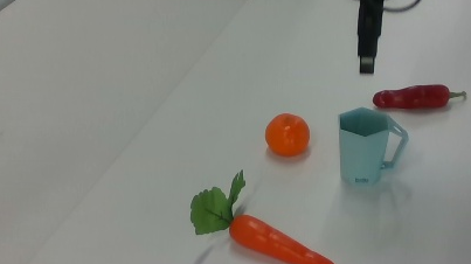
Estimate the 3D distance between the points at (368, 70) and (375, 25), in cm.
8.5
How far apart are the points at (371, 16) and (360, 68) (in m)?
0.088
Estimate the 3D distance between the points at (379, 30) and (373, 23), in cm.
4.4
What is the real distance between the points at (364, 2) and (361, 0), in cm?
0.5
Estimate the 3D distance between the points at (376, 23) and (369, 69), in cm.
8.5
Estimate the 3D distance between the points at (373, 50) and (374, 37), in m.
0.020
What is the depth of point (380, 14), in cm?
103.4
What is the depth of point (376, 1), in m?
1.005
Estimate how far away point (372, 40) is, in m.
1.007
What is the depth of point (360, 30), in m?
1.003
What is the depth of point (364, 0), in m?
1.008
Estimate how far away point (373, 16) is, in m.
1.017
